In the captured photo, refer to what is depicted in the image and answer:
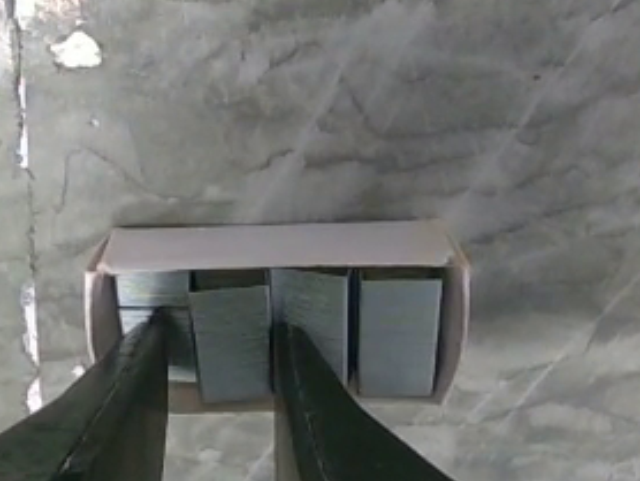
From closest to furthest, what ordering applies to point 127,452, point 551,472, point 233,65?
point 127,452 → point 233,65 → point 551,472

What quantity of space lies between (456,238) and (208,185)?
0.138ft

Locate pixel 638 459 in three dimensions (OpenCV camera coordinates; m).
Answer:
(0.062, 0.043, 0.183)

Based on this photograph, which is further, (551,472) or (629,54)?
(551,472)

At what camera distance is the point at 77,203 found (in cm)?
14.4

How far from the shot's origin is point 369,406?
0.171 metres

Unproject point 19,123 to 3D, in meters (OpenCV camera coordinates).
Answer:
(-0.046, -0.018, 0.135)

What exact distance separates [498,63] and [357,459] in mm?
70

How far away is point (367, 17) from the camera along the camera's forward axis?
130mm

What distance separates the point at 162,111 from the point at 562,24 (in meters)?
0.060

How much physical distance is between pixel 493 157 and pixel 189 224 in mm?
49

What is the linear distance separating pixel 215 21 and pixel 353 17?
0.065 feet

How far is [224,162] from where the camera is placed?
14.1cm

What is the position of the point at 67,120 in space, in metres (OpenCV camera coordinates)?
(-0.038, -0.018, 0.136)

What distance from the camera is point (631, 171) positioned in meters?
0.147

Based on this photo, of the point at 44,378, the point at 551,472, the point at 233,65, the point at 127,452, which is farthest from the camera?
the point at 551,472

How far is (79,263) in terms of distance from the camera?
150 mm

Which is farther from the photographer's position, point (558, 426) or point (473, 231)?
point (558, 426)

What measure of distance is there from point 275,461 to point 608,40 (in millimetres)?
97

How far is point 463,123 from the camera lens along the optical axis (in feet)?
0.461

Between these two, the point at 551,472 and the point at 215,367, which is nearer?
the point at 215,367

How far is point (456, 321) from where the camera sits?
144 millimetres

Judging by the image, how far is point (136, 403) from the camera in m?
0.121
